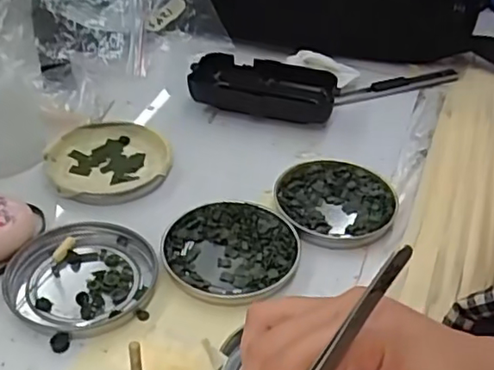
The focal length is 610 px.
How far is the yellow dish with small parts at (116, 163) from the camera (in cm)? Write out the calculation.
Edges: (44, 163), (172, 163)
Physical span: about 8.6 cm
Span in the image = 172 - 44 = 128 px
Distance = focal length * physical span / span in the image = 610 * 8.6 / 128 = 41.0 cm
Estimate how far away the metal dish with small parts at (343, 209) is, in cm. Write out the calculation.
Edges: (275, 202), (398, 202)
Physical span: about 8.0 cm
Span in the image = 398 - 275 = 123 px
Distance = focal length * physical span / span in the image = 610 * 8.0 / 123 = 39.7 cm
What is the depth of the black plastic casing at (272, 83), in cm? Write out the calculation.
Edges: (186, 77), (334, 101)
Physical span: about 11.6 cm
Span in the image = sqrt((334 - 186)^2 + (101 - 77)^2) = 150 px
Distance = focal length * physical span / span in the image = 610 * 11.6 / 150 = 47.2 cm
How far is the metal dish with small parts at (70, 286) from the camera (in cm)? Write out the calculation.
Edges: (2, 280), (156, 280)
Physical span: about 8.5 cm
Span in the image = 156 - 2 = 154 px
Distance = focal length * physical span / span in the image = 610 * 8.5 / 154 = 33.7 cm
